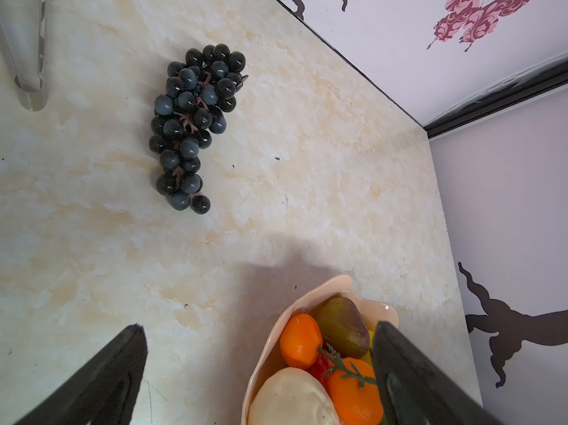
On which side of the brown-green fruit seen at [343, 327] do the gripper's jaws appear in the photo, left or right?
Left.
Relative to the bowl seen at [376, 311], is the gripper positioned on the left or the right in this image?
Left.
